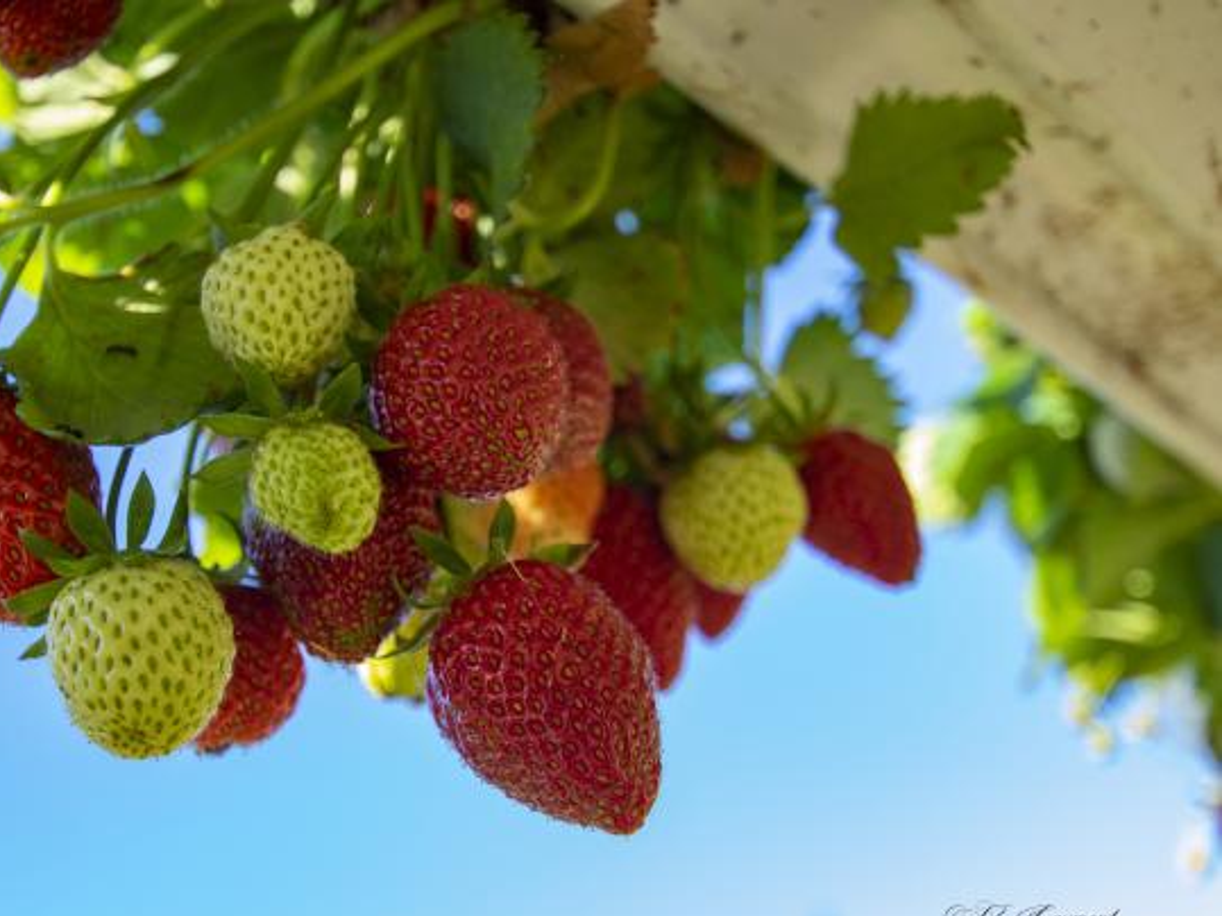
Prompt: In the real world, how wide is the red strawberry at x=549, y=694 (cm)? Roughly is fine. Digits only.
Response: 3

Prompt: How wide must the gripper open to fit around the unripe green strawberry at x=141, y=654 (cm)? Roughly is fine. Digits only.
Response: 3

